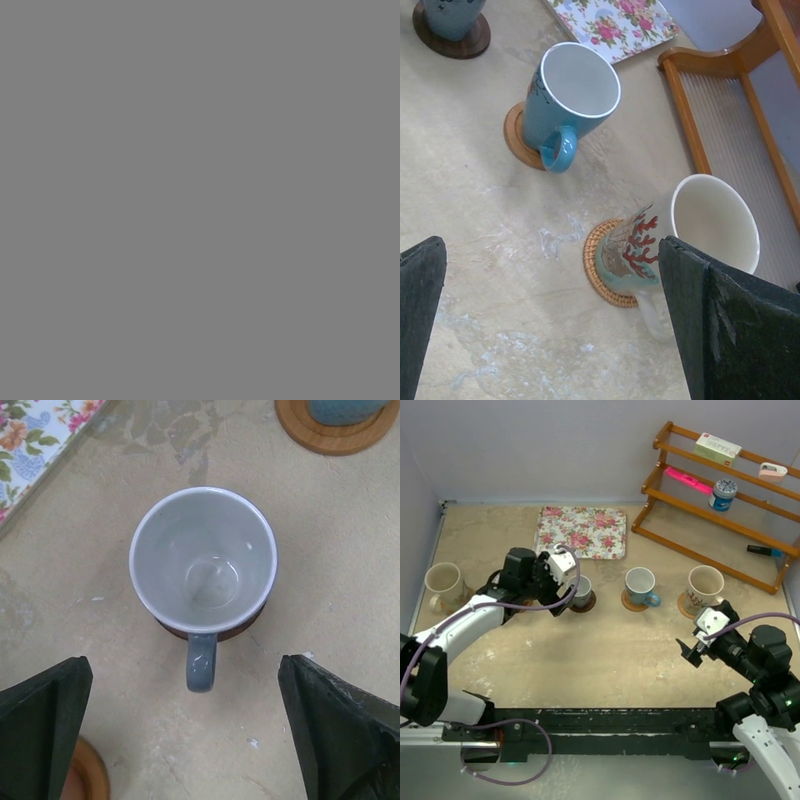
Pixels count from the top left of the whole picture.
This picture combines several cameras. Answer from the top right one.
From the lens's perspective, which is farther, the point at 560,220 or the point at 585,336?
the point at 560,220

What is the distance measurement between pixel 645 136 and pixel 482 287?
0.300 m

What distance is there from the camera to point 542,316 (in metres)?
0.349

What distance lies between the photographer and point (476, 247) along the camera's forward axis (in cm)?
33.9

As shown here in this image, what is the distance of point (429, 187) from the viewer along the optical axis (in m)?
0.336

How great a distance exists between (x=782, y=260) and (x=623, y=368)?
30.3cm

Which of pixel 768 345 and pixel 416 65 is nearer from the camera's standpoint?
pixel 768 345

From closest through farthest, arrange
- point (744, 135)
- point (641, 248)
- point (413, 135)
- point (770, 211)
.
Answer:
point (641, 248) → point (413, 135) → point (770, 211) → point (744, 135)

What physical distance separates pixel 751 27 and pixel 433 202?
1.882ft

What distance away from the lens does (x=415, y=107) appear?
0.357 meters

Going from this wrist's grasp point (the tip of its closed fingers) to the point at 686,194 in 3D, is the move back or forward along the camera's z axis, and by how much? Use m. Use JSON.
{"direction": "forward", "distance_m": 0.171}

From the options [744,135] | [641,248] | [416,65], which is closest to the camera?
[641,248]

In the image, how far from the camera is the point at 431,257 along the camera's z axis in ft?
0.408

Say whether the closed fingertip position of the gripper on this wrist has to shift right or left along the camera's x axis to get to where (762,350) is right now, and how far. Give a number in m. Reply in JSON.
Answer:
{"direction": "right", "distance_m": 0.054}

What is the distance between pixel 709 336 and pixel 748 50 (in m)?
0.591

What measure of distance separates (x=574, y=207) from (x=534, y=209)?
5.0cm

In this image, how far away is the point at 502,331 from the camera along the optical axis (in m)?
0.325

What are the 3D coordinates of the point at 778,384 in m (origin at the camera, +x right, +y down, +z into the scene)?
(0.035, 0.036, 0.075)

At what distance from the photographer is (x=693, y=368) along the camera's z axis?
0.381 ft

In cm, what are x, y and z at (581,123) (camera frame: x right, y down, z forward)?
(-1.8, -6.9, 32.7)

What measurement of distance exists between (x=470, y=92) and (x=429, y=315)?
0.331 m

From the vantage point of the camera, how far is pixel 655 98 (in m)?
0.545

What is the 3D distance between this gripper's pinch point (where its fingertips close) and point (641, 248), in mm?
173

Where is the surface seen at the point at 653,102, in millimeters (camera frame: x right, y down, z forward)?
(76, -142, 542)

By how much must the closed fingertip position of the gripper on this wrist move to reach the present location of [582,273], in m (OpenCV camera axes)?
(0.001, 0.061, 0.239)

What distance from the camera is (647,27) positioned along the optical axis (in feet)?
1.952

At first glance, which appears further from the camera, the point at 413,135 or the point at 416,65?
the point at 416,65
